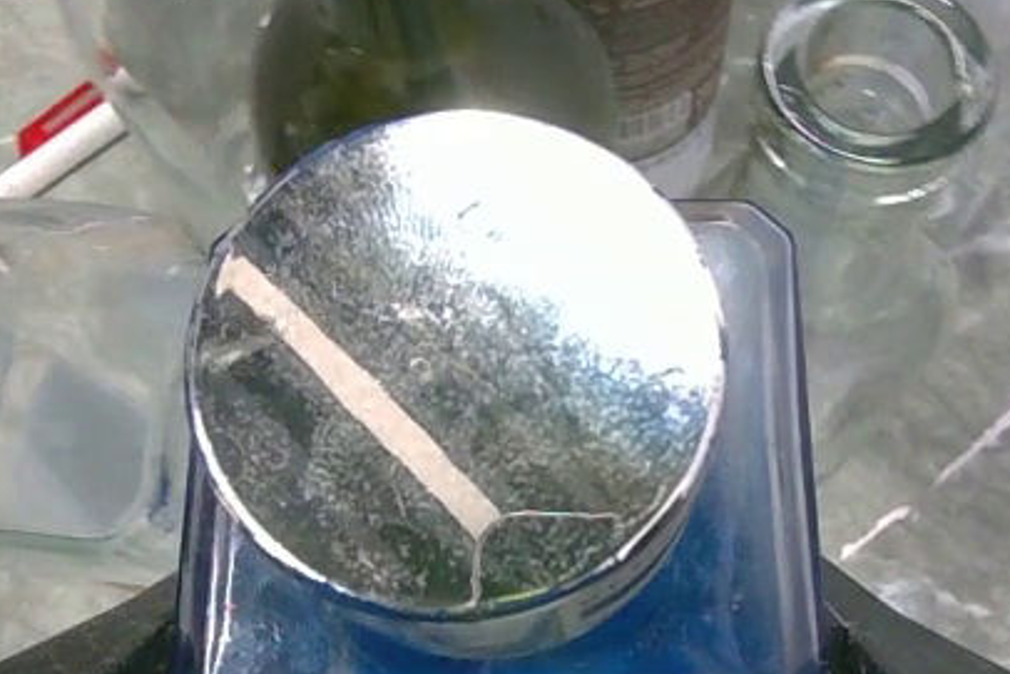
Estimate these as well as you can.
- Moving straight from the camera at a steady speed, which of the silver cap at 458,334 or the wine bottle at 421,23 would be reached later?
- The wine bottle.
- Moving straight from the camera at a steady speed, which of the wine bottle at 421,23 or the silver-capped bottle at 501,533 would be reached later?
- The wine bottle.
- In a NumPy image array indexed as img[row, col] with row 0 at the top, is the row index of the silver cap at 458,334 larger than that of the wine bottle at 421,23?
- Yes.
